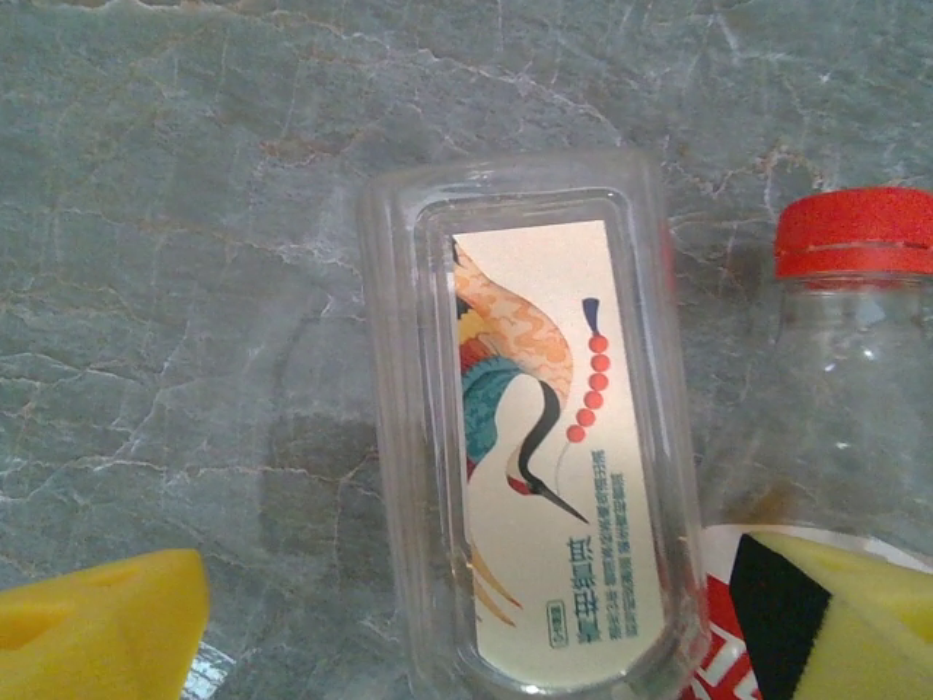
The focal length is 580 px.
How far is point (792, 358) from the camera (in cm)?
13.9
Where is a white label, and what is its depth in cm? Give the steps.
Position in the image: (559, 525)
Opposite edges: (466, 465), (639, 447)
Apparent span = √((639 − 466)² + (465 − 447)²) = 174 px
Real span ≈ 2.9 cm
Depth = focal length × real span ÷ apparent span = 580 × 2.9 ÷ 174 = 9.7 cm
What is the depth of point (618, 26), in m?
0.15
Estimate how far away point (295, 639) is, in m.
0.15
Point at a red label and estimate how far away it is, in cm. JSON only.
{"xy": [723, 677], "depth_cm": 11.4}
